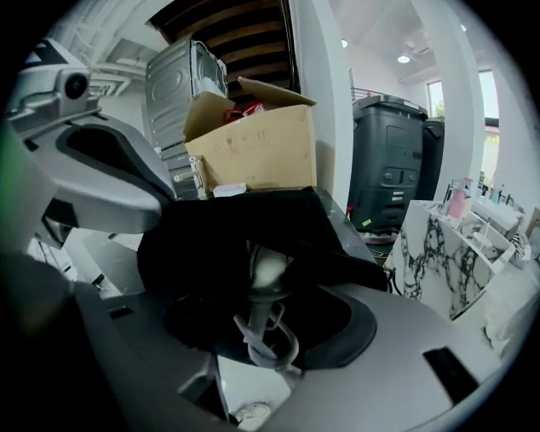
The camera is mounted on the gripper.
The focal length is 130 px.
Which sits in front relative to the camera, the cardboard box at 252,154 or the spot at pixel 169,118?
the cardboard box at 252,154
Which sits in front relative to the camera, the spot at pixel 226,137 or the spot at pixel 333,163?
the spot at pixel 226,137
Which sits in front relative to the camera, the spot at pixel 203,129 or the spot at pixel 195,117?
the spot at pixel 195,117
Which sits in front relative to the camera, the spot at pixel 387,214 or the spot at pixel 370,129?
the spot at pixel 370,129
Distance of the cardboard box at 252,154 relative to the spot at pixel 226,137?
116 millimetres
